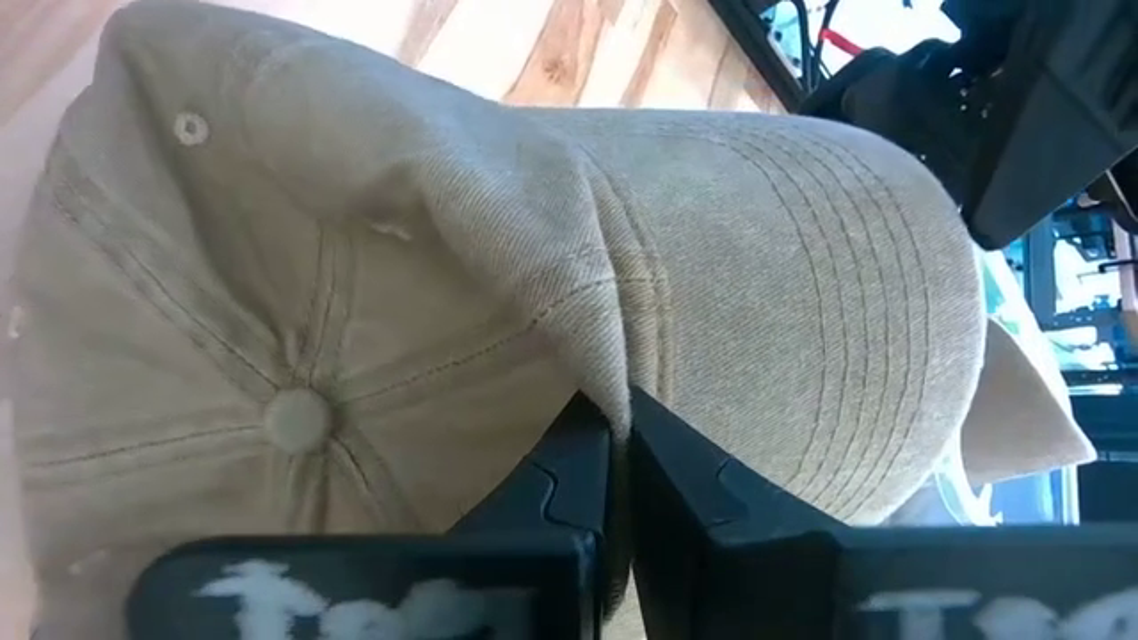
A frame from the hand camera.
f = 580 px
Would the tan hat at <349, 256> be on the left or right hand side of a person looking over the camera's shoulder?
left
If you slide a sheet of paper down over the printed photo from its top edge, which of the tan hat or the top button at <297, 411> gets hidden first?
the tan hat
